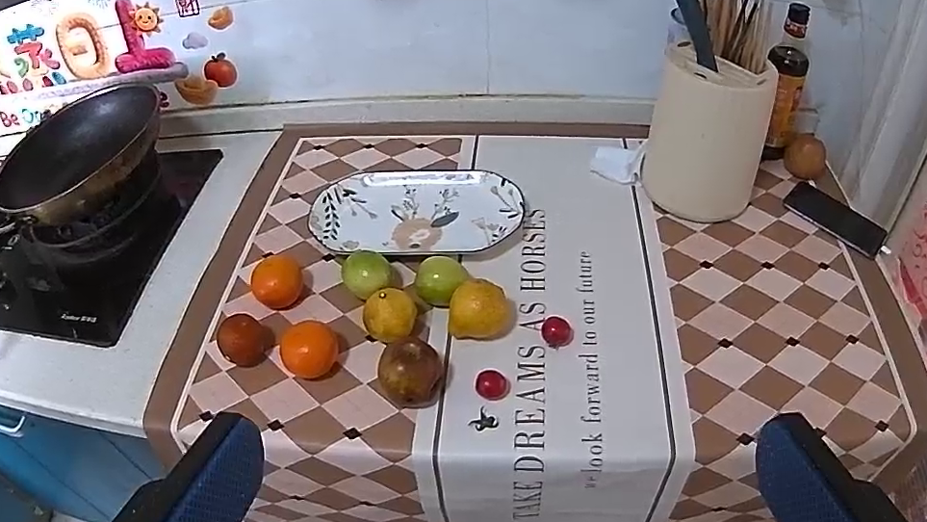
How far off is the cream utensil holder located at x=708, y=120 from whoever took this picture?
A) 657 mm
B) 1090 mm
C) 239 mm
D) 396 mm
A) 657 mm

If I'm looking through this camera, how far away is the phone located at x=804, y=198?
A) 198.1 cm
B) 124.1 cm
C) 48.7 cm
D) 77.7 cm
D) 77.7 cm

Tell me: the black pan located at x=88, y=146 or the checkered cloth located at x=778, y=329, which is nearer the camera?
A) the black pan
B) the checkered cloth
B) the checkered cloth

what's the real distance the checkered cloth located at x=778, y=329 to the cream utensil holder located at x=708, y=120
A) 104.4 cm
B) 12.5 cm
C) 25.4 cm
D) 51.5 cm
C) 25.4 cm

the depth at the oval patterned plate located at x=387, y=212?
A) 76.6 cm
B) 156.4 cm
A) 76.6 cm

